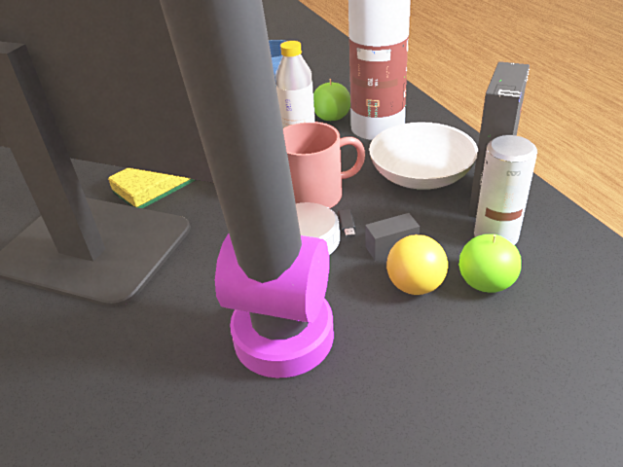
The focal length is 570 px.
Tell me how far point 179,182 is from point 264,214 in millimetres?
424

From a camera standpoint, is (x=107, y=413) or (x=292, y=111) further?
(x=292, y=111)

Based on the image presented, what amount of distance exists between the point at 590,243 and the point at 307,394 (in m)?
0.400

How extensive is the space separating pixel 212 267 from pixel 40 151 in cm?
23.4

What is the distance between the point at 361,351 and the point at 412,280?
0.307 feet

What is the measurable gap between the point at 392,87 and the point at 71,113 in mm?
468

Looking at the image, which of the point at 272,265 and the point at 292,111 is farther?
the point at 292,111

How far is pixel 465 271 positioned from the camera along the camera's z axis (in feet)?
2.069

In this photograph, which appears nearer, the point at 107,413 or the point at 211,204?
the point at 107,413

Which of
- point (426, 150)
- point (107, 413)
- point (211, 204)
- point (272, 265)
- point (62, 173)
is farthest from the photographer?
point (426, 150)

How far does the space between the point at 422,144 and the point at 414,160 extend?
0.032 metres

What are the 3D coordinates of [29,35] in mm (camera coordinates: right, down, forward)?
(-275, -194, 559)

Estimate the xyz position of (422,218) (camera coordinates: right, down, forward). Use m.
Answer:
(0.148, -0.020, 0.759)

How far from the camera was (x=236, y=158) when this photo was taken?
0.411 metres

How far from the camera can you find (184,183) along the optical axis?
0.851 meters

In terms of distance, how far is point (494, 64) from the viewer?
2628 millimetres

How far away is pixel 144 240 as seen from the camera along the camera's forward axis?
74.5 centimetres

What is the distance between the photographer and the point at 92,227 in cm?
70.7

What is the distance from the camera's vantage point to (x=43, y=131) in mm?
607

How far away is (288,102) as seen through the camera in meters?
0.891

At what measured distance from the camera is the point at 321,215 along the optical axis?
721 millimetres

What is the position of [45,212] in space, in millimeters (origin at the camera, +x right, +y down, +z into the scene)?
(-321, -25, 691)

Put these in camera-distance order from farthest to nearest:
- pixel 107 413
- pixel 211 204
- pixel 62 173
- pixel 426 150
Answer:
pixel 426 150 → pixel 211 204 → pixel 62 173 → pixel 107 413
